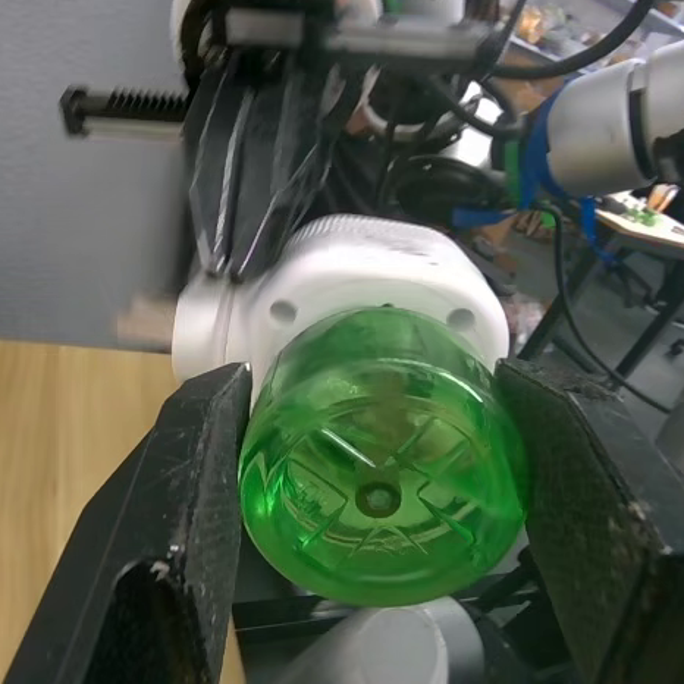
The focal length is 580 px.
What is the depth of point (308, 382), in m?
0.085
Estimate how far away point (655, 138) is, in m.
0.277
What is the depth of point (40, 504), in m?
0.410
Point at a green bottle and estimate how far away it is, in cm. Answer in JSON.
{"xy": [382, 477], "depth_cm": 8.7}
